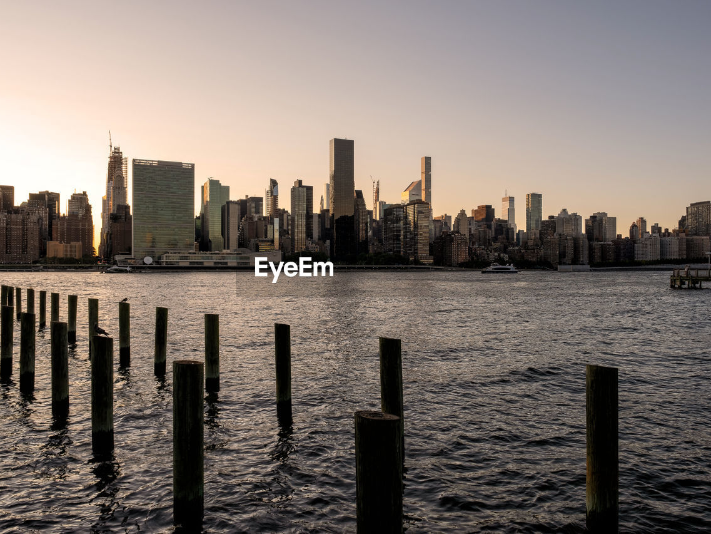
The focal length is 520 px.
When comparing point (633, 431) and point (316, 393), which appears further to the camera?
point (316, 393)

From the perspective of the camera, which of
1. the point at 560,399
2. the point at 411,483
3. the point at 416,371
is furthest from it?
the point at 416,371

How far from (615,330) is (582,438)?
29517 millimetres

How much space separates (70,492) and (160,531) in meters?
2.98

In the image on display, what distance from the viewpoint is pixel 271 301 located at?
71754 millimetres

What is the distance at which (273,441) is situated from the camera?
14.2 metres

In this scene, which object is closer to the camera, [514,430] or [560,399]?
[514,430]

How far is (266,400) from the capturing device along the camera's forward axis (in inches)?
716

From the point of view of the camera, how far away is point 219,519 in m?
10.0

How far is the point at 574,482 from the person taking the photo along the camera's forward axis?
38.5 ft

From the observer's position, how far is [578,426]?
15.7m

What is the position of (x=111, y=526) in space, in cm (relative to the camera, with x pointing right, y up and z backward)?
(-452, -481, -970)

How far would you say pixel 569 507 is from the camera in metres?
10.5

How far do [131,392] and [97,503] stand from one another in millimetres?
8875

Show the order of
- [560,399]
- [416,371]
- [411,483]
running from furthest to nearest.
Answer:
[416,371] > [560,399] > [411,483]

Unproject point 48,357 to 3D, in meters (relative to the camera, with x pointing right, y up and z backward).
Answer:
(-15.05, -4.46, -25.63)

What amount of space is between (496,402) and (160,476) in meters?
11.6

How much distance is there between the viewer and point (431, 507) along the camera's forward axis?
10559 millimetres

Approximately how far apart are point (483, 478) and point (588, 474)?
3.63 m

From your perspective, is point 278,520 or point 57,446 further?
point 57,446

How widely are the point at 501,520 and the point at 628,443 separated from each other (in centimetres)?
623

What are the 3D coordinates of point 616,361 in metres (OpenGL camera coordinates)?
(13.46, -4.88, -26.93)

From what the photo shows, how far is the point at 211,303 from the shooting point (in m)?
66.5
